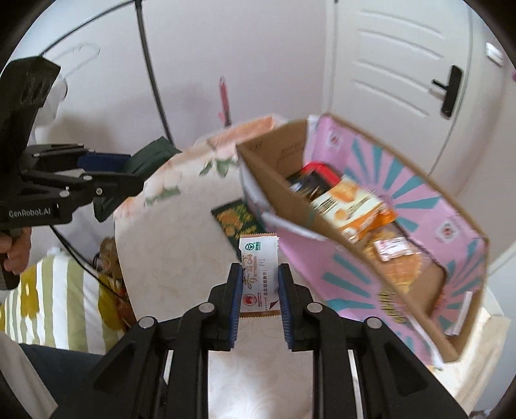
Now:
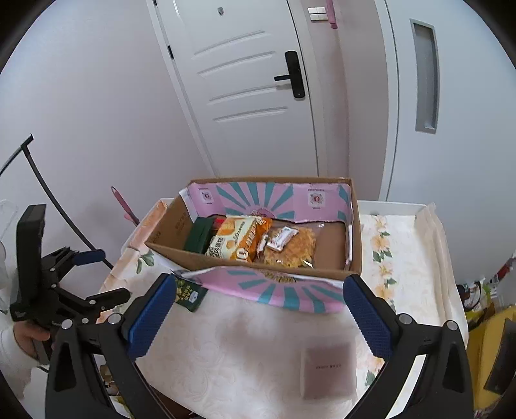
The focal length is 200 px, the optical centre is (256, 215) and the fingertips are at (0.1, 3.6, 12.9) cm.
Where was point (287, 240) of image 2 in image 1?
[398, 255]
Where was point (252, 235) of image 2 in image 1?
[369, 221]
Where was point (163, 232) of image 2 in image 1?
[264, 148]
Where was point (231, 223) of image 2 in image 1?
[351, 190]
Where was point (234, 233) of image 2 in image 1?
[351, 205]
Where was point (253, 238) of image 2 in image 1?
[368, 224]
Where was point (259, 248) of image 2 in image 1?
[362, 240]
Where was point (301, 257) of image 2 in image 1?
[401, 283]
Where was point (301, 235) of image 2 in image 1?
[412, 258]
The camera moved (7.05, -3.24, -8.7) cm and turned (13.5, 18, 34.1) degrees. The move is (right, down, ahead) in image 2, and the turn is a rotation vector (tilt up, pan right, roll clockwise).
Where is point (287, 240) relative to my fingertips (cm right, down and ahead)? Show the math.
Same point in image 1: (398, 255)
Lens distortion: too large to triangulate
Estimated depth: about 32.5 cm
Right of the camera: about 5.2 cm
Down from the camera: about 4.1 cm
Offset = (right, down, depth) - fingertips = (5.2, 4.1, 32.5) - (0.1, 3.6, 12.9) = (5.1, 0.5, 19.6) cm
Is that point where the fingertips would close? no
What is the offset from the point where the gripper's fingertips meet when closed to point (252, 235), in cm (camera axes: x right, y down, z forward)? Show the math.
Same point in image 1: (369, 221)
Lens distortion: too large to triangulate
Estimated depth: about 33.0 cm
Right of the camera = (x - centre x) * depth / focal length = (252 - 256) * 33.0 / 200 = -0.7 cm
Down from the camera = (y - centre y) * depth / focal length = (235 - 215) * 33.0 / 200 = 3.3 cm
Offset = (right, down, depth) - fingertips = (-0.7, 3.3, 33.0) - (0.1, 3.6, 12.9) = (-0.8, -0.3, 20.1) cm
Is that point where the fingertips would close? no
